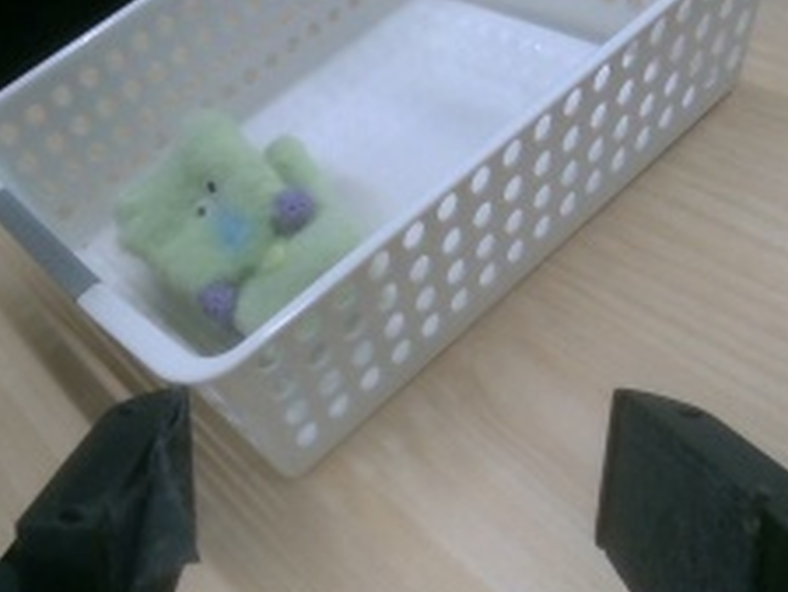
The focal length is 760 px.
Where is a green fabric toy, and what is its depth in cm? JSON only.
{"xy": [232, 222], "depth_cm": 29.4}
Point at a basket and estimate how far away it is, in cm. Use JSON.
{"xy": [481, 89], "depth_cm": 37.7}
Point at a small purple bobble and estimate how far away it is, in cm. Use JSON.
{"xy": [295, 204], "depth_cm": 29.0}
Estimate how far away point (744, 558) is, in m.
0.07
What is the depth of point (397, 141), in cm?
37.1
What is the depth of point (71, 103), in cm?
35.0
